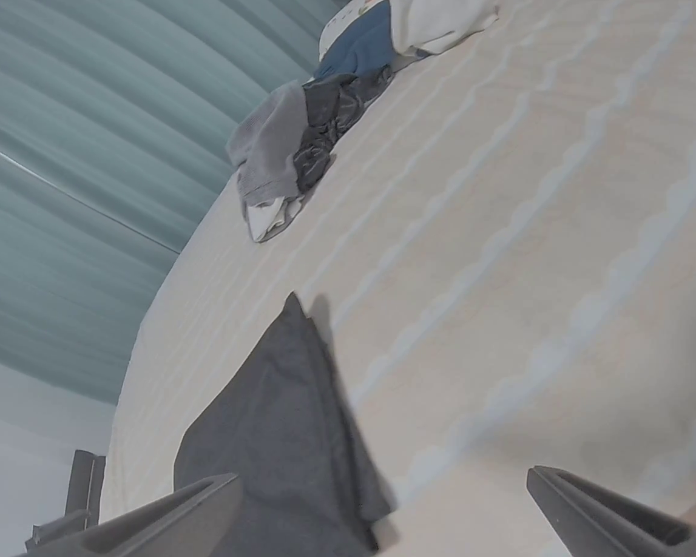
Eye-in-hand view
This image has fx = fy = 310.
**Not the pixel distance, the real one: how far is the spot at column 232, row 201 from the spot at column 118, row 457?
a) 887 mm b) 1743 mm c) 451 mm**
a

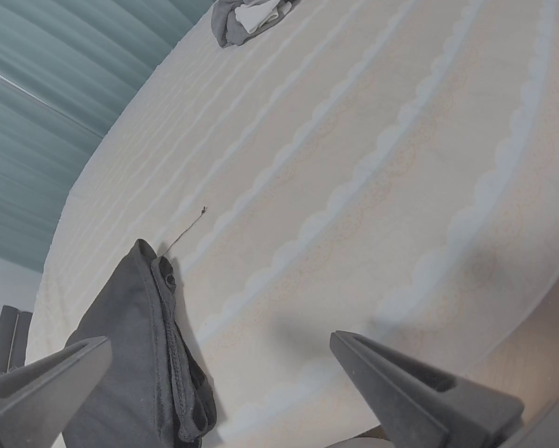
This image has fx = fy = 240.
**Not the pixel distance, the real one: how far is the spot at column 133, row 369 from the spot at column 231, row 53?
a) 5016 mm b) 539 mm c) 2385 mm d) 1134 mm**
b

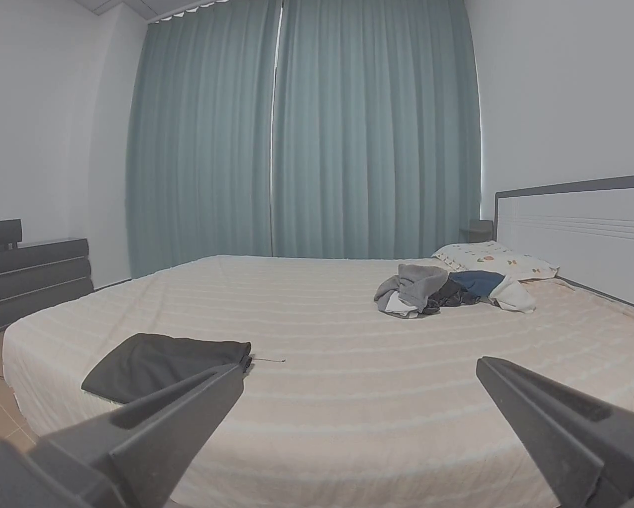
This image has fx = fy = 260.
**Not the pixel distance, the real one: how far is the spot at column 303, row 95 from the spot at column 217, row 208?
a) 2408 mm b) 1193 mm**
b

